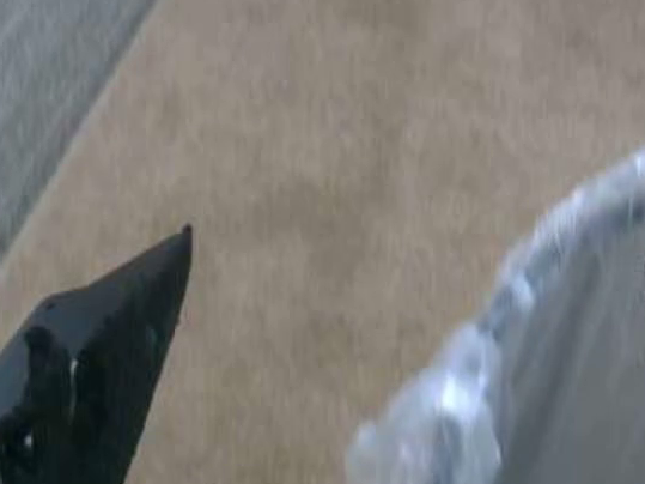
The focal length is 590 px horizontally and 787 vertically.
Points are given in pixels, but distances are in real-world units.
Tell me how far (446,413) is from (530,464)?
0.150m

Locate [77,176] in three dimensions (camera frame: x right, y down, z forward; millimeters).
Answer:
(-233, -47, 584)

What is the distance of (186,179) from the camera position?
57.6 centimetres

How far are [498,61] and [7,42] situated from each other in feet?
1.864

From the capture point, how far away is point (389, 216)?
1.787ft

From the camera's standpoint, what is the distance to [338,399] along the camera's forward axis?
45.0 cm

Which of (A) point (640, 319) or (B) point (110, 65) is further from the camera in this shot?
(B) point (110, 65)

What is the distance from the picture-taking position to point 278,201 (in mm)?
558

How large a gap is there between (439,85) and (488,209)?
0.144 metres

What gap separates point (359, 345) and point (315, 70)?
280 mm

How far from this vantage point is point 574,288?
0.676 feet

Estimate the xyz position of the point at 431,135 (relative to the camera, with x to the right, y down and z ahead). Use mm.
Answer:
(115, -82, 598)

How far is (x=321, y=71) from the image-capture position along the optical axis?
0.655 m

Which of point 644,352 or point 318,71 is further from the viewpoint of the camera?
point 318,71

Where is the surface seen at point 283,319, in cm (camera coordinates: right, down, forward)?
(-3.1, 4.8, 49.0)

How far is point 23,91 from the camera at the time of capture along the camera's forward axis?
2.180 ft

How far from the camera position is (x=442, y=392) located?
0.517 feet

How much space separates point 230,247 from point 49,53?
1.070ft

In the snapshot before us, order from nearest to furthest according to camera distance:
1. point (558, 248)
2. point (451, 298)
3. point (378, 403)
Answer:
1. point (558, 248)
2. point (378, 403)
3. point (451, 298)

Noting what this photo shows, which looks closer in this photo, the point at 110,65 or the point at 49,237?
the point at 49,237

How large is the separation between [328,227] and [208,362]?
0.144 metres

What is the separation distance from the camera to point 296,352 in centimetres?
47.2

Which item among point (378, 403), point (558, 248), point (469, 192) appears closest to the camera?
point (558, 248)
